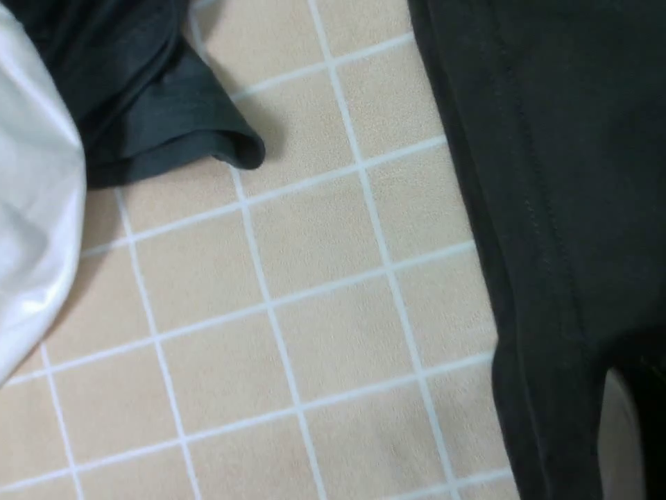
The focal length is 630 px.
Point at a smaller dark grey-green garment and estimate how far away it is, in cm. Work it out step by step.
Location: (167, 117)
Edges: (70, 112), (195, 52)
Apparent size = √((195 − 70)² + (112 − 52)²) = 139 px
Real size ≈ 5.0 cm
Depth = focal length × real size ÷ apparent size = 630 × 5.0 ÷ 139 = 22.7 cm
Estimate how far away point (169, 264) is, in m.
0.238
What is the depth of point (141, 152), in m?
0.230
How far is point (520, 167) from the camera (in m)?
0.207
